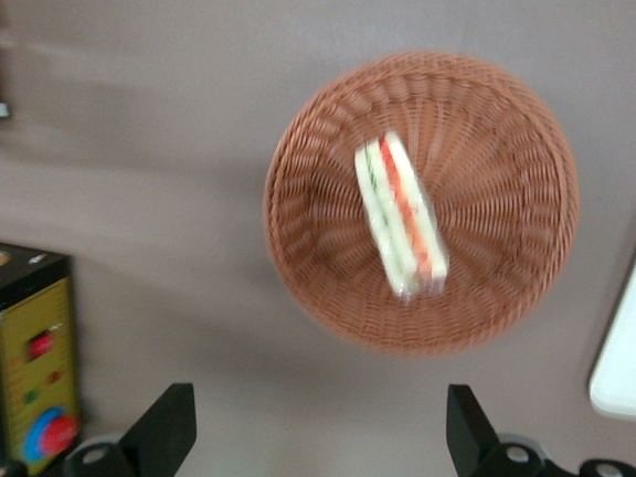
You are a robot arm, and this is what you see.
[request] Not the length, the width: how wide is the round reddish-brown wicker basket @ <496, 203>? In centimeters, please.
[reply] 28.9 cm.
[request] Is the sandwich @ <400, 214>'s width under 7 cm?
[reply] Yes.
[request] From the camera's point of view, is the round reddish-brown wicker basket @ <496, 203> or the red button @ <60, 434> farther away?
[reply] The red button.
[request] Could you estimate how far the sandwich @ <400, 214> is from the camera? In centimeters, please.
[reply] 36.5 cm.
